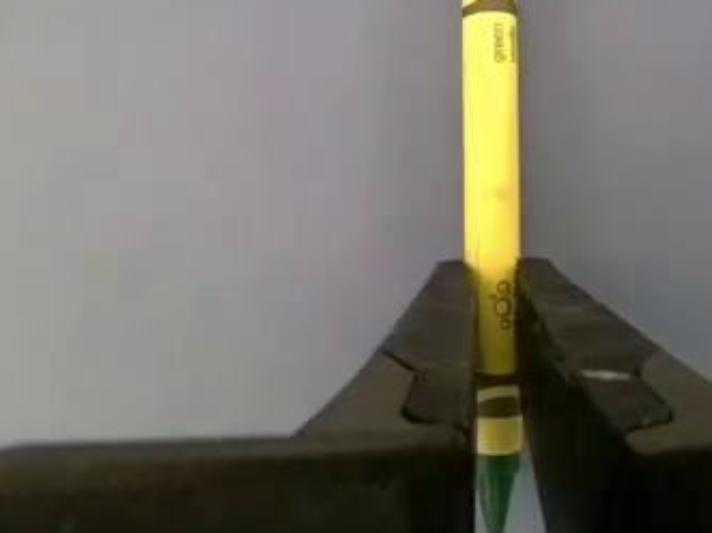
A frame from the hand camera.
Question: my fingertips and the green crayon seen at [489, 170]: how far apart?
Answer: 2.2 centimetres

